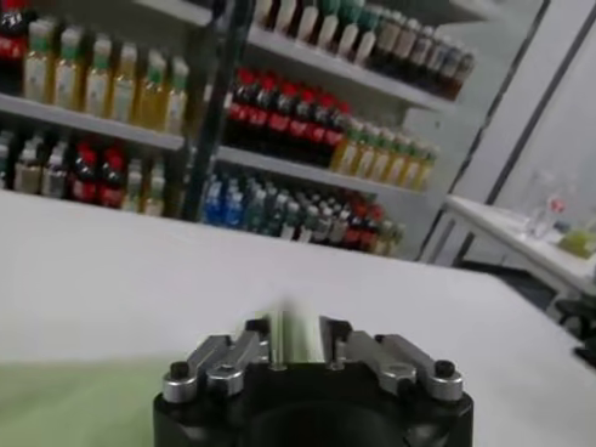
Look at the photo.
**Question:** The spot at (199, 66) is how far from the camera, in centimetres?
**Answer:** 111.8 cm

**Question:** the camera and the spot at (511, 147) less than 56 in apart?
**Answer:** no

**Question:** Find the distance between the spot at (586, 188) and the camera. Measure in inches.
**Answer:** 116.5 in

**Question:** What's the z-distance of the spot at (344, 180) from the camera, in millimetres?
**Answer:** 1435 mm

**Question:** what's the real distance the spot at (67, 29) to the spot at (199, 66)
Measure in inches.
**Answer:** 14.0 in

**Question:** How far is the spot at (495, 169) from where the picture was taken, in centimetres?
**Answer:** 257.0 cm

